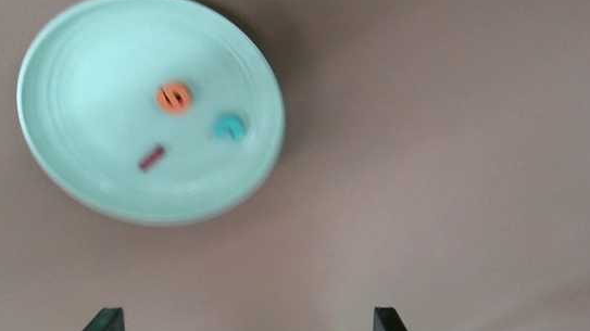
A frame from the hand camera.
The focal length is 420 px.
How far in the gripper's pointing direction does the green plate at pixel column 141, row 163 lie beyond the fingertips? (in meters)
0.203

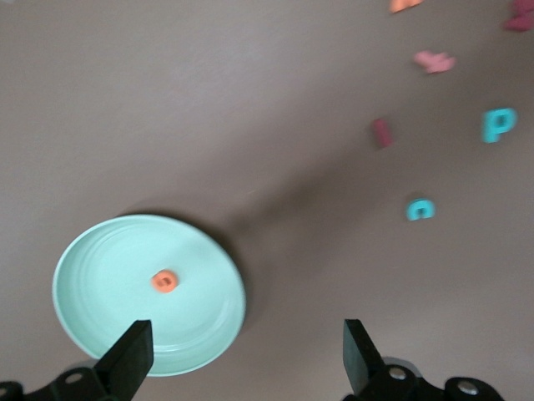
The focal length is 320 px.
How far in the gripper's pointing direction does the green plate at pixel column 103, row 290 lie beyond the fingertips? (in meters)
0.186

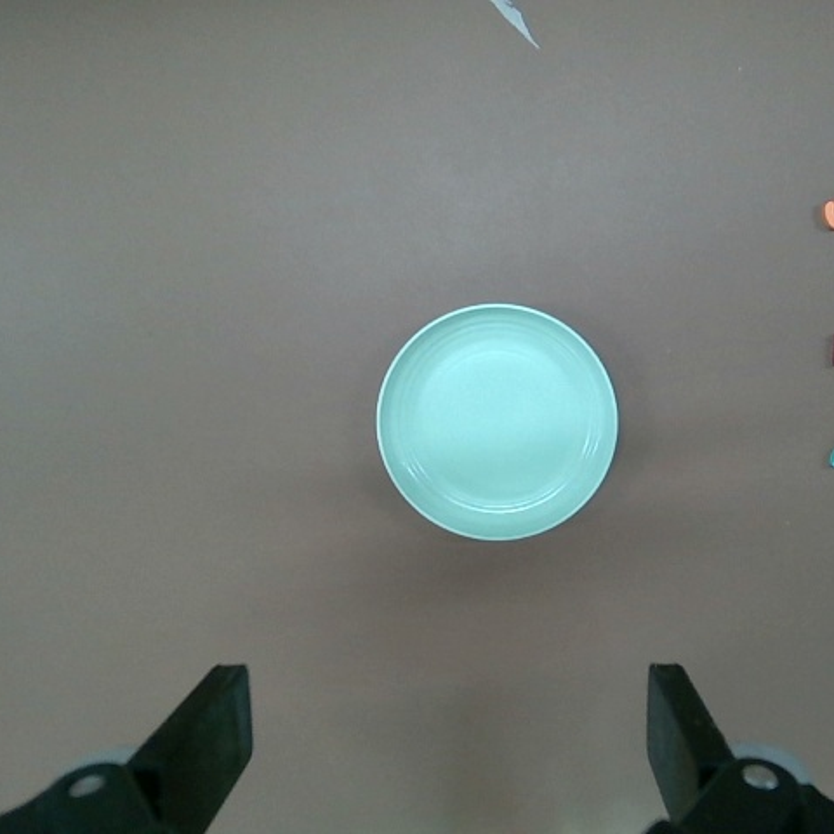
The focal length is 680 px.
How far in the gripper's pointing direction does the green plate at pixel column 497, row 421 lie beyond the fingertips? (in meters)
0.410

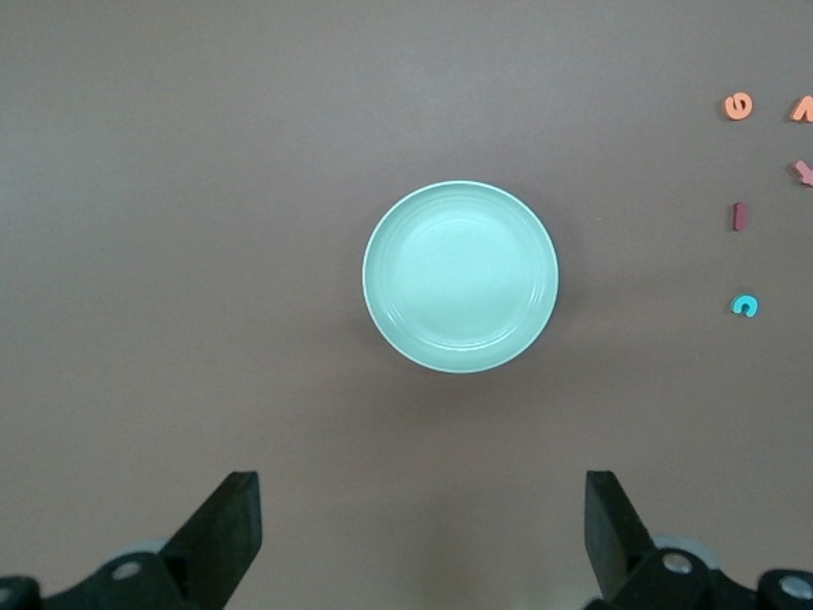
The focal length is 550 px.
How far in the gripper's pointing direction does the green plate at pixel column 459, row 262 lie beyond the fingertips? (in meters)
0.413

